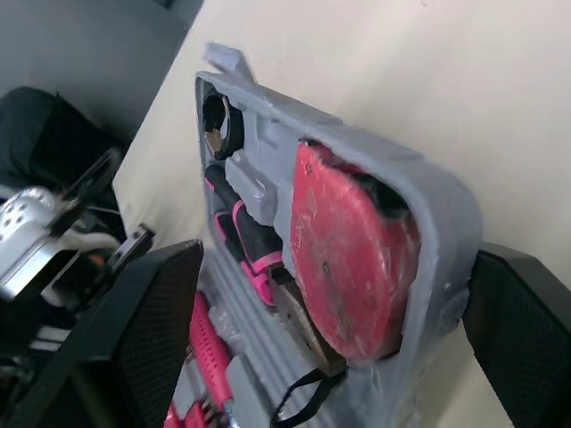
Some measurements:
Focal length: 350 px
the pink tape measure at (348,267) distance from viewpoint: 10 cm
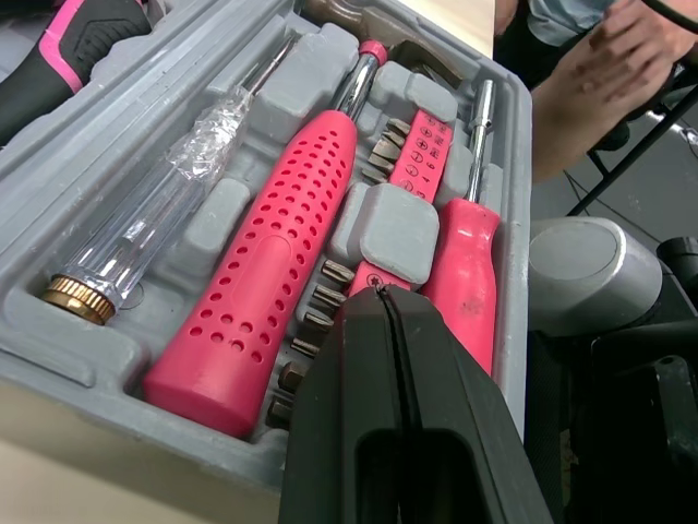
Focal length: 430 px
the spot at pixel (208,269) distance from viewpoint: 10 cm
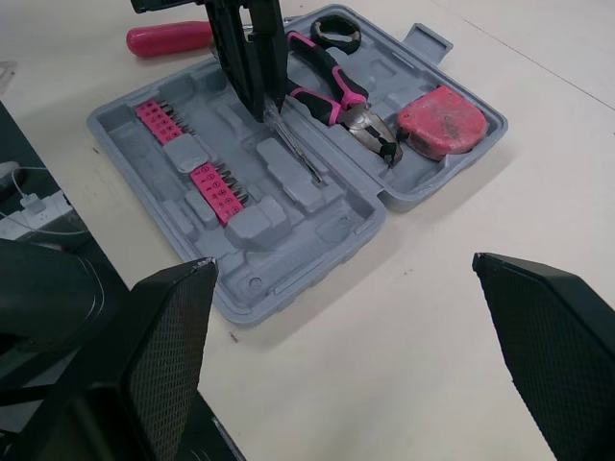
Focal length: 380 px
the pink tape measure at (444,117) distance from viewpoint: 28 cm
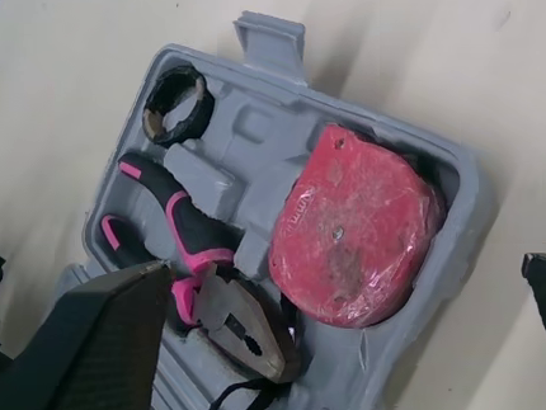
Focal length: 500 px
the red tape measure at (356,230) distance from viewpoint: 16 cm
